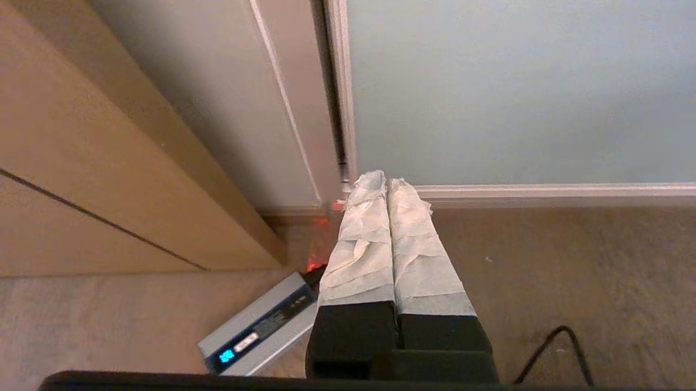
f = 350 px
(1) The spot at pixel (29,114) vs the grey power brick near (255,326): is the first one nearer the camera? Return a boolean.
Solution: true
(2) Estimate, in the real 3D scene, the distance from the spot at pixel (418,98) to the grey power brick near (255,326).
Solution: Estimated: 17.1 in.
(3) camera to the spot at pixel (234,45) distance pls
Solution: Roughly 13.6 in.
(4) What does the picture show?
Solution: A gripper with tape-wrapped fingers points down toward a floor, with a grey box-shaped device, a wooden furniture panel and a framed pale panel nearby.
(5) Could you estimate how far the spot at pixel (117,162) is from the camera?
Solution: Roughly 12.8 in.
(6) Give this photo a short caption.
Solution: Taped gripper above a grey device
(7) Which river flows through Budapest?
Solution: The Danube
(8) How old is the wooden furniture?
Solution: The photo doesn't show how old it is, so I can't tell.
